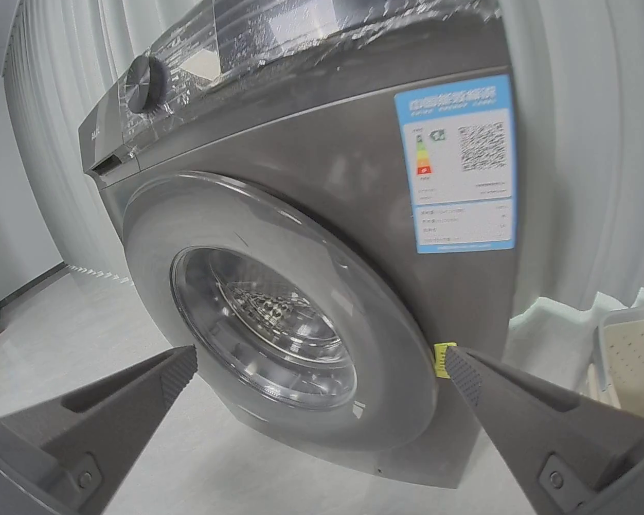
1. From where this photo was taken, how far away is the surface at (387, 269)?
~8.4 inches
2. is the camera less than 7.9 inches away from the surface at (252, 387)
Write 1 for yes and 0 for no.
0
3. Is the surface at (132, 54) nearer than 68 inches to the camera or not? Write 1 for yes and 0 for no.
1
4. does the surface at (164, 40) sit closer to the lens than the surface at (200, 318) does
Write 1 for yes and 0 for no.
1
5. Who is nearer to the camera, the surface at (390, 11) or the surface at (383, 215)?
the surface at (390, 11)
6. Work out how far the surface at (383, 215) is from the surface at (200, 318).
~15.4 inches
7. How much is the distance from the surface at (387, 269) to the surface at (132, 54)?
~53.6 inches
